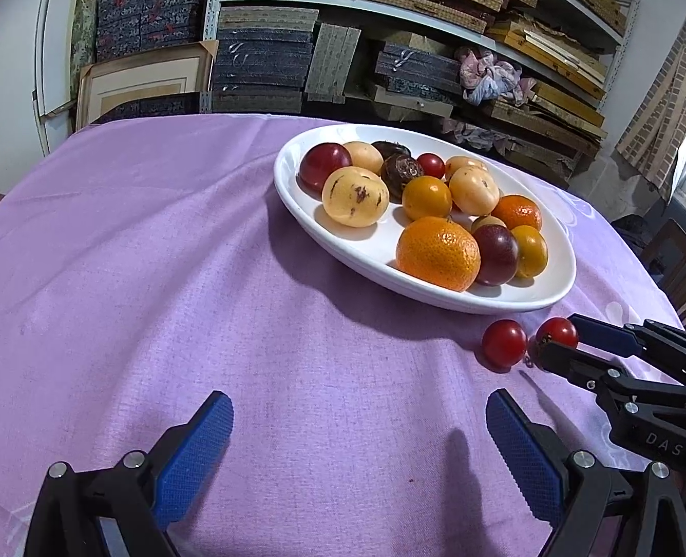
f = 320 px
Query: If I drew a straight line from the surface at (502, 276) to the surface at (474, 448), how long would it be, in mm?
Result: 108 millimetres.
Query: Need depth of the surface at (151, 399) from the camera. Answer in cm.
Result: 12 centimetres.
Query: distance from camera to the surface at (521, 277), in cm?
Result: 21 centimetres.
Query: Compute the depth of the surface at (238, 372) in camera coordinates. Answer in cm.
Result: 14 centimetres.
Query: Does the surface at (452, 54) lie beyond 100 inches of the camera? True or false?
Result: False.
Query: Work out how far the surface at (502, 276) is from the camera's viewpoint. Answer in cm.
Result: 18 centimetres.
